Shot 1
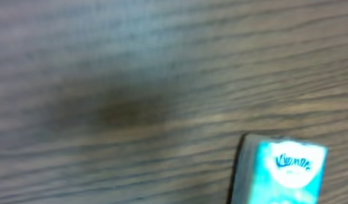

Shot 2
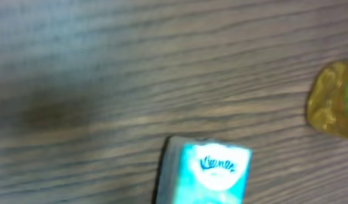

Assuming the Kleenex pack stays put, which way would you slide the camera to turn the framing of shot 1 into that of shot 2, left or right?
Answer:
right
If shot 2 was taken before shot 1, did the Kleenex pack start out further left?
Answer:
yes
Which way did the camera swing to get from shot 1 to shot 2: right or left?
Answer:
right
